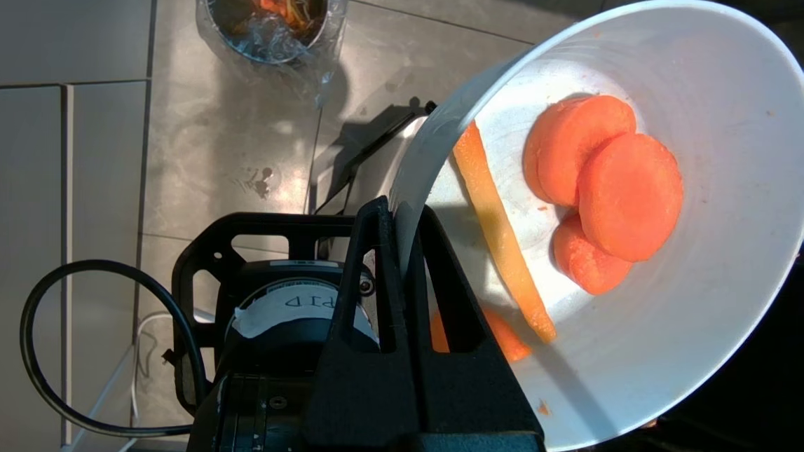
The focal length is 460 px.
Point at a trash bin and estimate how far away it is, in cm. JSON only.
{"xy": [272, 20], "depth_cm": 70.2}
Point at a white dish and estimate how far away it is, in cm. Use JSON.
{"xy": [713, 271], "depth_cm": 18.9}
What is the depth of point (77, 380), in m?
0.753
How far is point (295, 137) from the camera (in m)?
1.009
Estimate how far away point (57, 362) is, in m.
0.664
